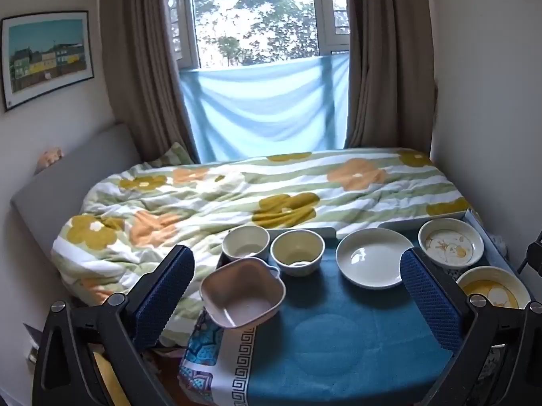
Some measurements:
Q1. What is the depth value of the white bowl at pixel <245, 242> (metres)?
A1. 0.565 m from the camera.

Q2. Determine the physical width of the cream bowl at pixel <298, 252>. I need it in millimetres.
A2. 113 mm, roughly.

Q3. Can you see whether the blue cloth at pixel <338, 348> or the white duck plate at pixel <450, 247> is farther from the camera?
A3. the white duck plate

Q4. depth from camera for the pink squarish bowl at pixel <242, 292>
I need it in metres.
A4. Around 0.458 m.

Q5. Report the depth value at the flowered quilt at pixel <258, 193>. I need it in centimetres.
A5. The camera is 113.7 cm from the flowered quilt at pixel <258, 193>.

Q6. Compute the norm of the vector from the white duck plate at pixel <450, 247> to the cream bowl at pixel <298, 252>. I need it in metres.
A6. Best guess: 0.369 m.

